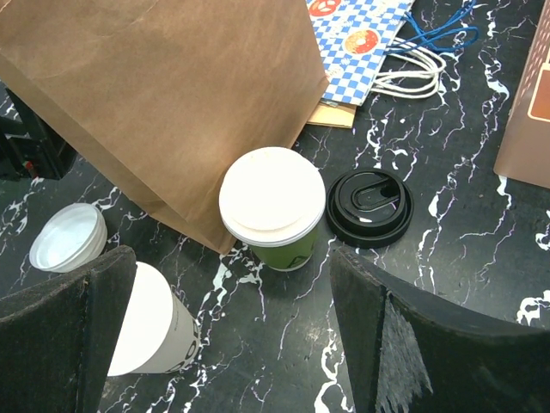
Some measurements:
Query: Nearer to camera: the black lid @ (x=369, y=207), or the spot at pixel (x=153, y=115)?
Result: That's the spot at pixel (x=153, y=115).
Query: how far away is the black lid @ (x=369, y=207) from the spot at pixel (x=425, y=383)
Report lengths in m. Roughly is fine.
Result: About 0.32 m apart.
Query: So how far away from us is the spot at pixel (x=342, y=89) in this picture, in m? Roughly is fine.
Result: I'd estimate 0.48 m.
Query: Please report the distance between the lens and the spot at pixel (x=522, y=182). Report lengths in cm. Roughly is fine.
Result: Around 41 cm.
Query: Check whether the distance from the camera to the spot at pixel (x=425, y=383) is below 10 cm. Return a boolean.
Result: True
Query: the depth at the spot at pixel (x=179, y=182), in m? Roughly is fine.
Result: Estimated at 0.30 m.
